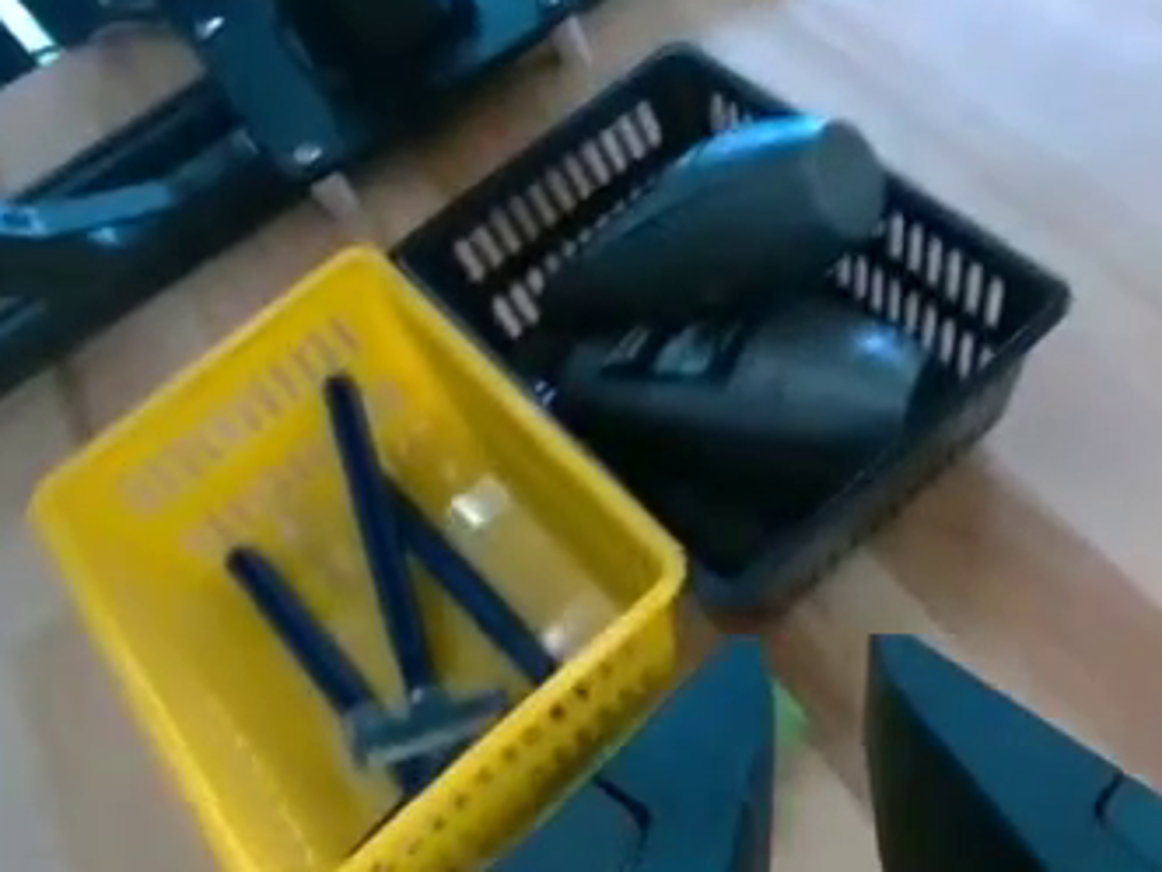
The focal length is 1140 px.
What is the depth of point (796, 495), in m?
0.297
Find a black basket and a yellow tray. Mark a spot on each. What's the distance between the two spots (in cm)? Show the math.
Black basket: pixel (754, 323), depth ≈ 29.4 cm
Yellow tray: pixel (337, 607), depth ≈ 32.3 cm
Gap across the image ≈ 14.1 cm
Depth gap = 32.3 - 29.4 = 2.9 cm
Distance = sqrt(gap across the image^2 + depth gap^2) = sqrt(14.1^2 + 2.9^2) = 14.4 cm
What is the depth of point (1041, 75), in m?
0.376
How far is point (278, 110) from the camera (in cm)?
41.1
